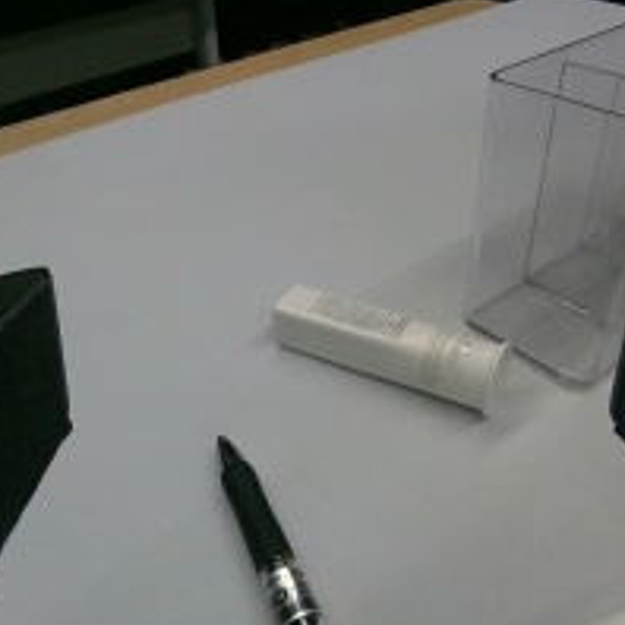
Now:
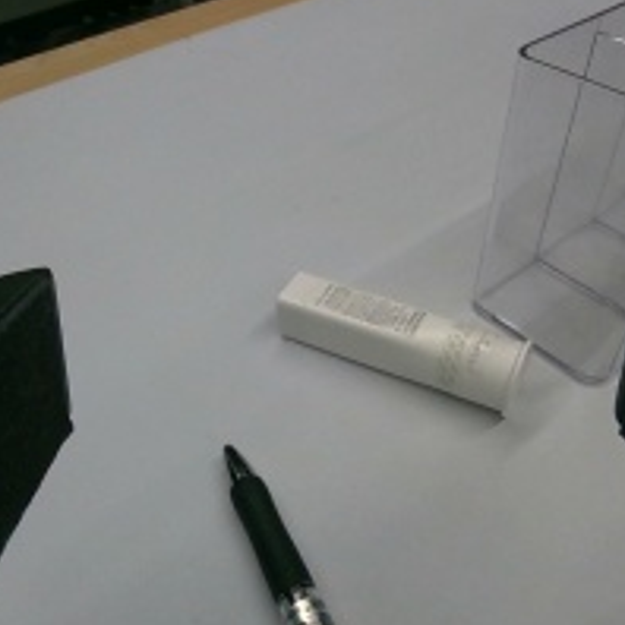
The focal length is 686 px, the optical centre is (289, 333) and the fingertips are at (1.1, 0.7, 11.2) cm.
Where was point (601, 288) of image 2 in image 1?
[586, 305]
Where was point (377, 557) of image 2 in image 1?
[358, 537]
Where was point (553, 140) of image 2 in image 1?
[527, 155]
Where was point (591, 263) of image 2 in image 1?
[579, 283]
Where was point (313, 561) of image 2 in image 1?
[295, 536]
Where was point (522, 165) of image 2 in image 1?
[503, 185]
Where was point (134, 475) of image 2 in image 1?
[131, 463]
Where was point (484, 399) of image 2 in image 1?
[465, 398]
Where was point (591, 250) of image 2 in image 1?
[579, 272]
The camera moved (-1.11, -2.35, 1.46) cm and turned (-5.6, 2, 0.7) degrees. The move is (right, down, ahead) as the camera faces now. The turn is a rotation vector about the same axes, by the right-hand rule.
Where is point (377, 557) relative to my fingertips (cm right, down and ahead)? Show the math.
In image 1: (358, 537)
Lens distortion: small
With the camera's turn undone = (358, 537) rotated by (5.6, -2, -0.7) degrees = (335, 465)
Shift in y = 465 − 557 = -92 px
Pixels from centre = 465 − 333 = 132 px
Depth = (focal length × move down − pixels from centre × move ahead) / shift = (686 × (-2.35) − 132 × 1.46) / (-92) = (-1612.1 − 192.72) / (-92) = -1804.82 / (-92) = 19.6 cm
Right of the camera = (x − centre x) × depth / focal length = (377 − 289) × 19.6 / 686 = 2.5 cm
Down from the camera = (y − centre y) × depth / focal length = (557 − 333) × 19.6 / 686 = 6.4 cm
From the fingertips = (right, down, depth) − fingertips = (2.5, 6.4, 19.6) − (1.1, 0.7, 11.2) = (1.4, 5.7, 8.4) cm
Between the fingers? no
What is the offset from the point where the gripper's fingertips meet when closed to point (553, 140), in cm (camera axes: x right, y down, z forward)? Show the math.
In image 1: (527, 155)
Lens distortion: small
With the camera's turn undone = (527, 155) rotated by (5.6, -2, -0.7) degrees = (505, 81)
Shift in y = 81 − 140 = -59 px
Pixels from centre = 81 − 333 = -252 px
Depth = (focal length × move down − pixels from centre × move ahead) / shift = (686 × (-2.35) − (-252) × 1.46) / (-59) = (-1612.1 − (-367.92)) / (-59) = -1244.18 / (-59) = 21.1 cm
Right of the camera = (x − centre x) × depth / focal length = (553 − 289) × 21.1 / 686 = 8.1 cm
Down from the camera = (y − centre y) × depth / focal length = (140 − 333) × 21.1 / 686 = -5.9 cm
From the fingertips = (right, down, depth) − fingertips = (8.1, -5.9, 21.1) − (1.1, 0.7, 11.2) = (7.0, -6.6, 9.9) cm
Between the fingers? no
